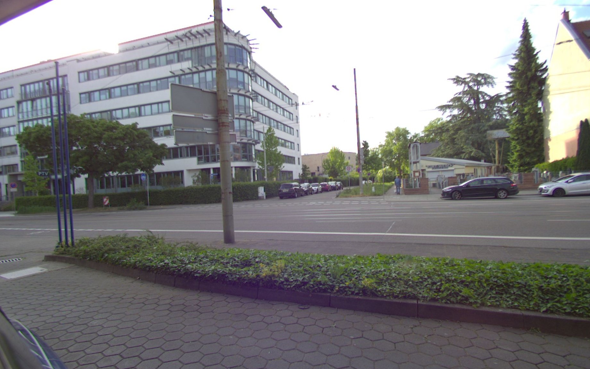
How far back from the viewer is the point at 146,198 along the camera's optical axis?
1362 inches

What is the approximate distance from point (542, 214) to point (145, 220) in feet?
65.5

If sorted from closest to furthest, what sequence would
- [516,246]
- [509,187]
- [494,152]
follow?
1. [516,246]
2. [509,187]
3. [494,152]

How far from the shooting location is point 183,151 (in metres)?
42.6

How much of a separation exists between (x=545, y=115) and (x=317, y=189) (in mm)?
27988

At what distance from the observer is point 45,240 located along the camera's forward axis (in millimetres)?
13291

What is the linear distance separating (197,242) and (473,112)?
7718 centimetres

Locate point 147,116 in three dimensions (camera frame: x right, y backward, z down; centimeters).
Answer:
(-2052, -4435, -911)

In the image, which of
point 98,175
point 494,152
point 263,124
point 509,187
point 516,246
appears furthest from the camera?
point 494,152

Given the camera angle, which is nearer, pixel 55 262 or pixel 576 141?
pixel 55 262

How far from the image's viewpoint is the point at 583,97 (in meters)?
28.3

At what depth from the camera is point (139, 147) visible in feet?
117

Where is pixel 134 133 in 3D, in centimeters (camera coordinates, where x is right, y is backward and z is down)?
(-1560, -3114, -487)

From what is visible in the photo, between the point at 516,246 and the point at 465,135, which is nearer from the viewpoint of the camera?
the point at 516,246

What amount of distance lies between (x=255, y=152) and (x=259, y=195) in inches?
468

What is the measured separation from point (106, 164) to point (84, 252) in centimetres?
2818

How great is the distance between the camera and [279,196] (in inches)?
1329

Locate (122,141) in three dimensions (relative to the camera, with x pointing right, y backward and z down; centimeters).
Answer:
(-1675, -3108, -408)

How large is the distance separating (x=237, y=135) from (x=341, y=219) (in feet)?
21.3

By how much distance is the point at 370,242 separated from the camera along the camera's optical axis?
919 centimetres

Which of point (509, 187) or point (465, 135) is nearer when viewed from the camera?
point (509, 187)

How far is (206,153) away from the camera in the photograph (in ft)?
157

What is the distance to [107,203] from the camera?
3205cm
